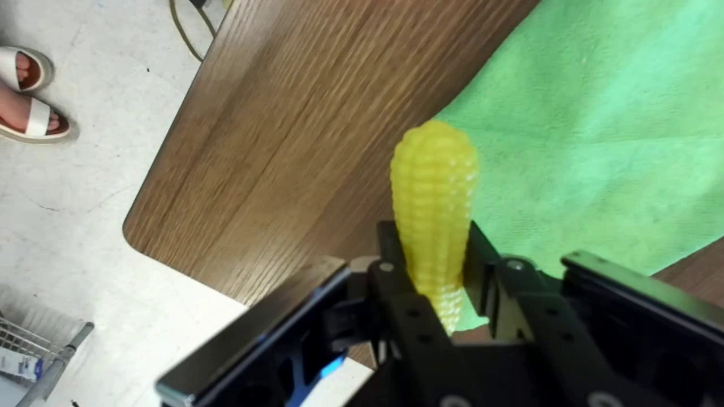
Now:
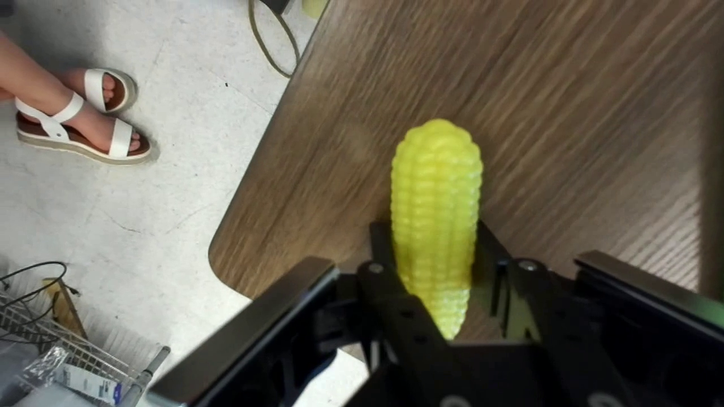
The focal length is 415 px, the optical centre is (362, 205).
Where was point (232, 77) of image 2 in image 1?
[153, 63]
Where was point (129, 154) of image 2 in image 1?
[47, 133]
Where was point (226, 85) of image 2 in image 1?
[148, 70]
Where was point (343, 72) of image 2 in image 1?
[210, 113]
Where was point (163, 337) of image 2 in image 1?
[86, 313]
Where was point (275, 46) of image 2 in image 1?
[196, 36]
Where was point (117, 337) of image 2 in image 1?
[37, 315]
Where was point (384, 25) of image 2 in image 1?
[234, 87]
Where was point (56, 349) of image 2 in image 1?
out of view
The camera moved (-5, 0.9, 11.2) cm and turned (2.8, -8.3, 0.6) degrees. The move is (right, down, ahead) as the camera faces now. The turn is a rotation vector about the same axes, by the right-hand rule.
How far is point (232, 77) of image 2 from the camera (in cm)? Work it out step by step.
Same point in image 1: (153, 63)
Lens distortion: small
With the camera's turn undone = (153, 63) rotated by (-2.8, 8.3, -0.6) degrees = (225, 95)
Shift in y = 95 − 77 = 18 px
Pixels from centre = 95 − 205 = -110 px
Depth = (focal length × move down − pixels from centre × move ahead) ÷ shift = (415 × 0.9 − (-110) × 11.2) ÷ 18 = (373.5 − (-1232)) ÷ 18 = 1605.5 ÷ 18 = 89.2 cm
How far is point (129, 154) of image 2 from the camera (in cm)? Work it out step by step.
Same point in image 1: (47, 133)
Lens distortion: small
With the camera's turn undone = (47, 133) rotated by (-2.8, 8.3, -0.6) degrees = (134, 162)
Shift in y = 162 − 154 = 8 px, too small to triangulate
Depth by eye ≈ 93.5 cm
